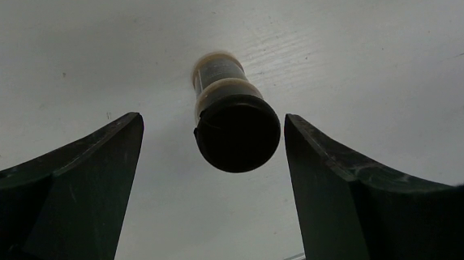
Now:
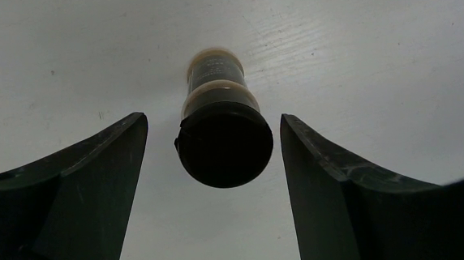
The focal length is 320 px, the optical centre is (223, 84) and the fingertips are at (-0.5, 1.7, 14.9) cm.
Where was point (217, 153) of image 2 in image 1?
[233, 140]
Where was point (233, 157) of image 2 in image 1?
[246, 144]
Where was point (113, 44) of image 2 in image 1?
[122, 48]
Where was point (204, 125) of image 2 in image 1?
[221, 115]
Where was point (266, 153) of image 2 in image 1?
[275, 141]
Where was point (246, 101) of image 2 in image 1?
[256, 95]
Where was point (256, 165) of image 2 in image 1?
[266, 152]
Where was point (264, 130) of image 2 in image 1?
[274, 120]
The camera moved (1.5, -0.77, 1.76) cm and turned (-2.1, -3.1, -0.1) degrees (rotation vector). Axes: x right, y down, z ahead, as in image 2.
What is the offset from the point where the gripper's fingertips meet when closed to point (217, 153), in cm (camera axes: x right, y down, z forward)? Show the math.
In image 1: (233, 140)
Lens distortion: small
With the camera's turn undone = (233, 140) rotated by (2.1, 3.1, 0.1) degrees = (250, 128)
Shift in x = 250 - 217 = 33 px
Pixels from centre = 250 - 223 = 27 px
Depth = (focal length * move right - pixels from centre * move ahead) / shift = (320 * 1.5 - 27 * 1.76) / 33 = (480 - 47.52) / 33 = 432.48 / 33 = 13.1 cm
Right of the camera = (x - centre x) * depth / focal length = (217 - 223) * 13.1 / 320 = -0.2 cm
Down from the camera = (y - centre y) * depth / focal length = (153 - 84) * 13.1 / 320 = 2.8 cm
Offset = (right, down, depth) - fingertips = (-0.2, 2.8, 13.1) - (-0.5, 1.7, 14.9) = (0.3, 1.1, -1.8) cm
If I closed now, would that point be between the fingertips? yes
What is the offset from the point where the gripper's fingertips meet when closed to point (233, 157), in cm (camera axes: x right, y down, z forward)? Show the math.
In image 1: (246, 144)
Lens distortion: small
With the camera's turn undone = (246, 144) rotated by (2.1, 3.1, 0.1) degrees = (263, 132)
Shift in x = 263 - 233 = 30 px
Pixels from centre = 263 - 223 = 40 px
Depth = (focal length * move right - pixels from centre * move ahead) / shift = (320 * 1.5 - 40 * 1.76) / 30 = (480 - 70.4) / 30 = 409.6 / 30 = 13.7 cm
Right of the camera = (x - centre x) * depth / focal length = (233 - 223) * 13.7 / 320 = 0.4 cm
Down from the camera = (y - centre y) * depth / focal length = (157 - 84) * 13.7 / 320 = 3.1 cm
Offset = (right, down, depth) - fingertips = (0.4, 3.1, 13.7) - (-0.5, 1.7, 14.9) = (0.9, 1.4, -1.2) cm
If I closed now, would that point be between the fingertips? yes
